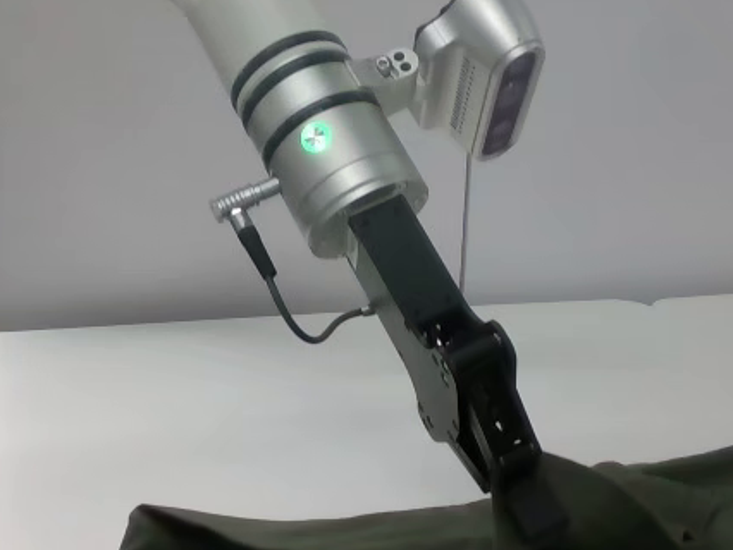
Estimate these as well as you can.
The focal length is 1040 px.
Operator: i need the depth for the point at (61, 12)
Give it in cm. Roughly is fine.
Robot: Around 78 centimeters.
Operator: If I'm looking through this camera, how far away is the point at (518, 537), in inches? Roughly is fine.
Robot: Around 19 inches.
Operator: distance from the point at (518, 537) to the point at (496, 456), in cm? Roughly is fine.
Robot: Around 4 centimeters.
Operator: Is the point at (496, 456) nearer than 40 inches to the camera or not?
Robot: Yes.
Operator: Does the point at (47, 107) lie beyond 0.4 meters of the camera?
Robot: Yes.
